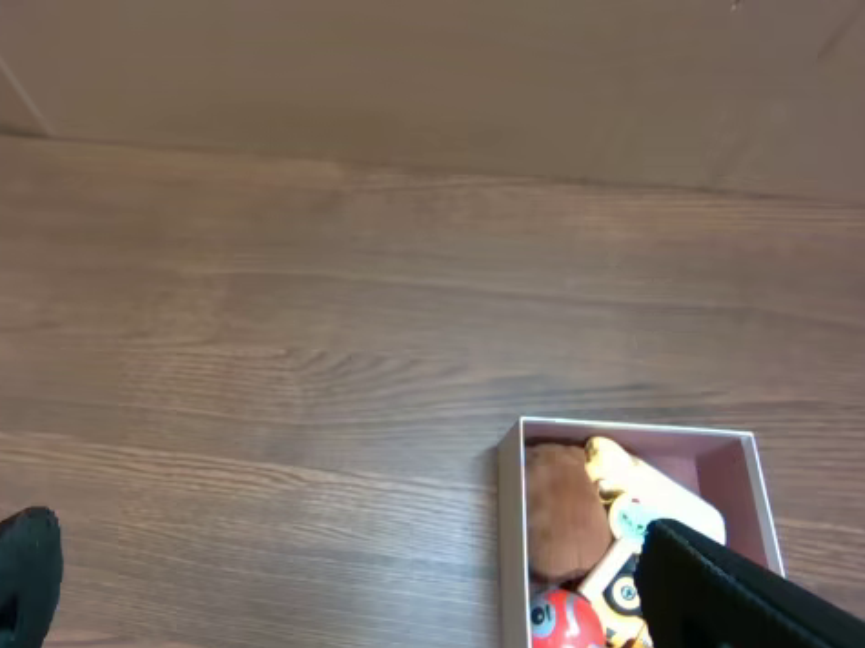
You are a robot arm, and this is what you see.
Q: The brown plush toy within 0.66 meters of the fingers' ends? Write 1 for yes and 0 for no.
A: 1
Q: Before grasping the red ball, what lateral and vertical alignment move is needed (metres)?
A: 0.151 meters right and 0.307 meters down to line up with the red ball.
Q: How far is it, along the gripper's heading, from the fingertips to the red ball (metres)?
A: 0.222 meters ahead.
